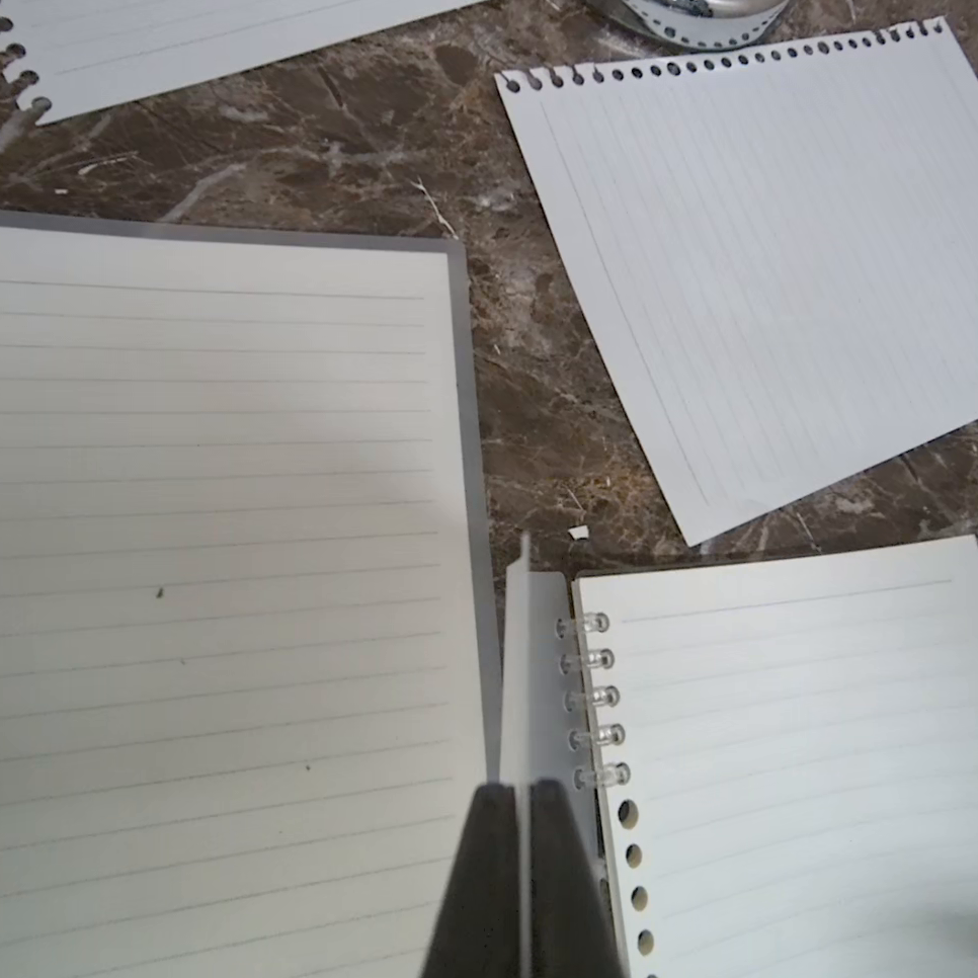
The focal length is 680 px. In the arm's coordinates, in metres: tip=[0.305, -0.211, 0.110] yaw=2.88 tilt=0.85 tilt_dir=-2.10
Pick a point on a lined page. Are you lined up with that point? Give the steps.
Lined page: at (848, 885)
Where the gripper would land, going straight down: (414, 761)
Offset right in the image ≈ 0.132 m
Offset up in the image ≈ -0.036 m
Image right, in the arm's axes = (cos(yaw), sin(yaw)) = (cos(2.88), sin(2.88)) = (-0.966, 0.259)
Image up, in the arm's axes = (-sin(yaw), cos(yaw)) = (-0.259, -0.966)
Move = offset right × image right + offset up × image up = 0.132 × (-0.966, 0.259) + (-0.036) × (-0.259, -0.966) = (-0.118, 0.069) m
Goal = tip + move = (0.305, -0.211) + (-0.118, 0.069) = (0.187, -0.142) m
Distance to move = √((-0.118)² + 0.069²) = 0.137 m
Lined up (within 0.02 m)? 0.137 ≥ 0.02, so no
